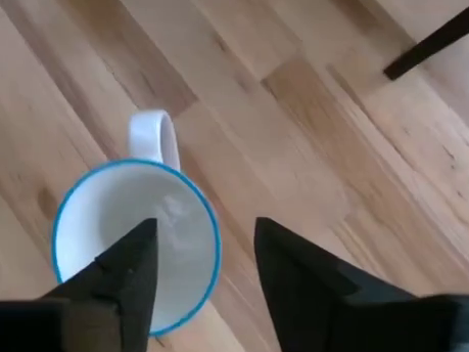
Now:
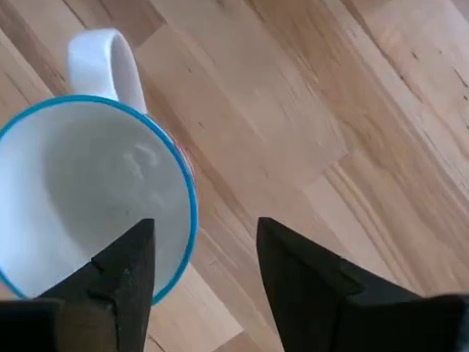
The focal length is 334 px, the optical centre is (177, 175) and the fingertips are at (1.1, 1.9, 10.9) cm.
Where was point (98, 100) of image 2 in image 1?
[149, 163]
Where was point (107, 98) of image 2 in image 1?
[156, 161]
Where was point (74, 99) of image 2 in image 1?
[133, 162]
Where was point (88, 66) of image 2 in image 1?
[143, 138]
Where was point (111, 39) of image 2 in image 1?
[161, 118]
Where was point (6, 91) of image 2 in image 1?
[66, 151]
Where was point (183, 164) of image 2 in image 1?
[212, 214]
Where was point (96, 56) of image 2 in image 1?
[150, 131]
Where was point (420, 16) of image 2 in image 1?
[408, 101]
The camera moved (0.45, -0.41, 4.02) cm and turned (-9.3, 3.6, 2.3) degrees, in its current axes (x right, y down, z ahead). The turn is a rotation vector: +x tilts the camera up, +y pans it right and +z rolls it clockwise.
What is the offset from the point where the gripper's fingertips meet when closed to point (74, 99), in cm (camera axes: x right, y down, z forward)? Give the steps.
Match in image 1: (133, 162)
Lens distortion: small
Corrected for the turn = (133, 162) rotated by (9.3, -3.6, -2.3) degrees = (109, 109)
Shift in x = 109 - 74 = 35 px
Pixels from centre = 109 - 177 = -68 px
Depth = (focal length * move right - pixels from centre * move ahead) / shift = (334 * 0.45 - (-68) * 4.02) / 35 = (150.3 - (-273.36)) / 35 = 423.66 / 35 = 12.1 cm
Right of the camera = (x - centre x) * depth / focal length = (74 - 177) * 12.1 / 334 = -3.7 cm
Down from the camera = (y - centre y) * depth / focal length = (99 - 175) * 12.1 / 334 = -2.8 cm
Offset = (right, down, depth) - fingertips = (-3.7, -2.8, 12.1) - (1.1, 1.9, 10.9) = (-4.8, -4.7, 1.2) cm
Would the fingertips close on that exact spot? no
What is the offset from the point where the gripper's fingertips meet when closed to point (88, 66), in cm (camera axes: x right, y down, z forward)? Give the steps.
Match in image 1: (143, 138)
Lens distortion: small
Corrected for the turn = (143, 138) rotated by (9.3, -3.6, -2.3) degrees = (118, 83)
Shift in x = 118 - 88 = 30 px
Pixels from centre = 118 - 177 = -59 px
Depth = (focal length * move right - pixels from centre * move ahead) / shift = (334 * 0.45 - (-59) * 4.02) / 30 = (150.3 - (-237.18)) / 30 = 387.48 / 30 = 12.9 cm
Right of the camera = (x - centre x) * depth / focal length = (88 - 177) * 12.9 / 334 = -3.4 cm
Down from the camera = (y - centre y) * depth / focal length = (66 - 175) * 12.9 / 334 = -4.2 cm
Offset = (right, down, depth) - fingertips = (-3.4, -4.2, 12.9) - (1.1, 1.9, 10.9) = (-4.5, -6.1, 2.0) cm
Would the fingertips close on that exact spot? no
